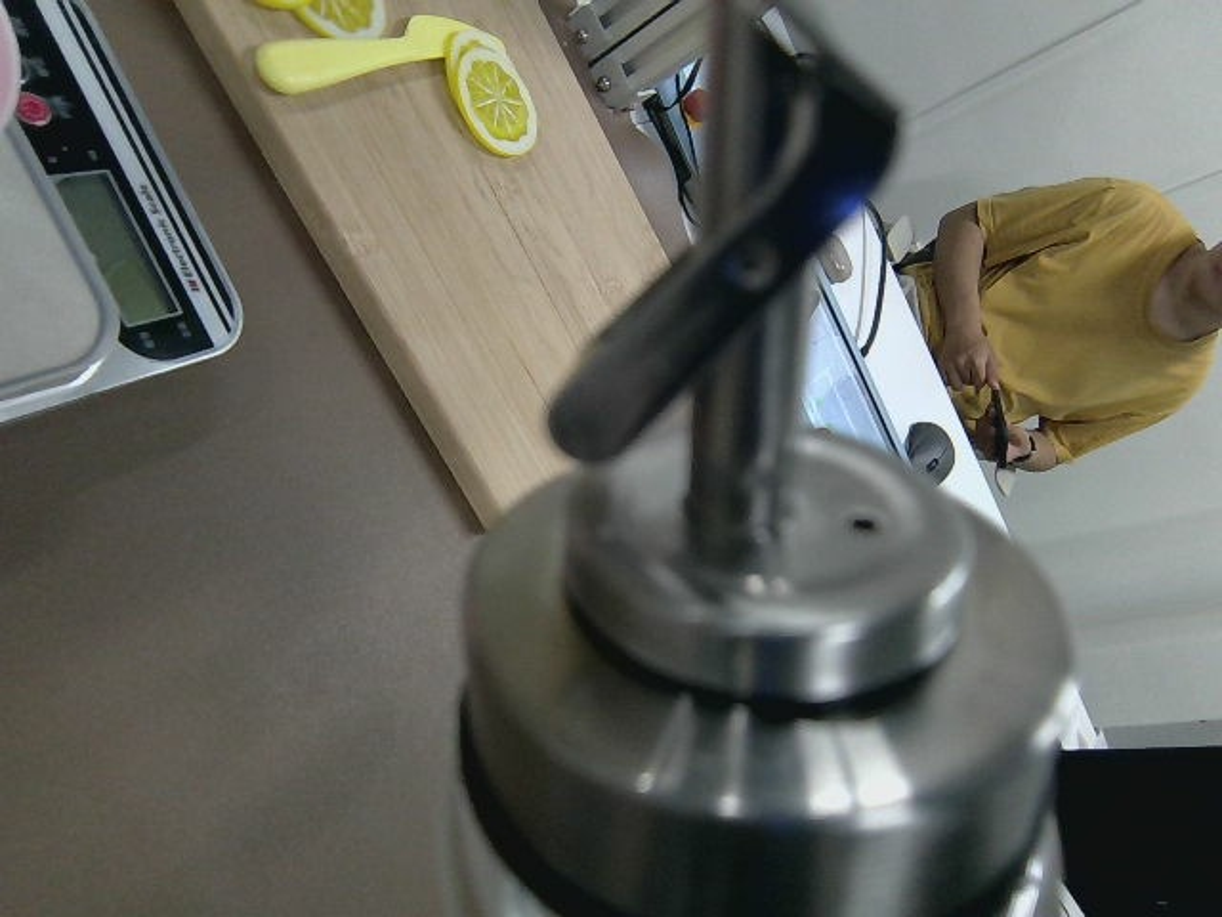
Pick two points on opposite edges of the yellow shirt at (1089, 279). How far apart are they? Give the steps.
Actual size ≈ 51.1 cm
Edges: (1071, 184), (1120, 436)
Size in the image = sqrt((1120 - 1071)^2 + (436 - 184)^2) = 257 px
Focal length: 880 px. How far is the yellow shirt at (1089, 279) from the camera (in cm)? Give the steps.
Depth = focal length * actual size / size in the image = 880 * 51.1 / 257 = 175.0 cm
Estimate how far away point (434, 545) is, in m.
0.39
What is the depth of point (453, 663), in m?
0.39
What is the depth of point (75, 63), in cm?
30.6
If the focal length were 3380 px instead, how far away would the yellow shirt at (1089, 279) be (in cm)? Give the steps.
Depth = focal length * actual size / size in the image = 3380 * 51.1 / 257 = 672.1 cm
